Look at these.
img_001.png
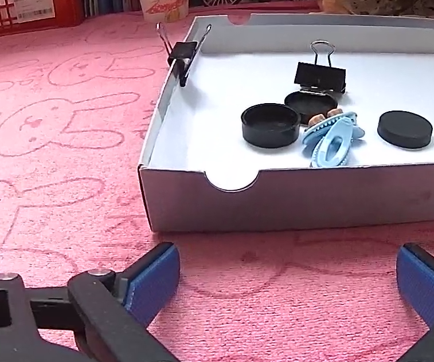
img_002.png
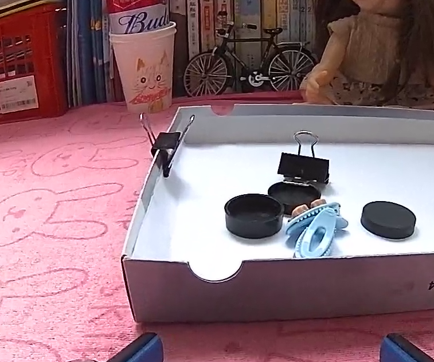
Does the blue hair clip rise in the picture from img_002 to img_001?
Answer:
yes
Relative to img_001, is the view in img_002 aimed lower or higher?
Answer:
higher
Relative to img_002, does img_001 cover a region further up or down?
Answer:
down
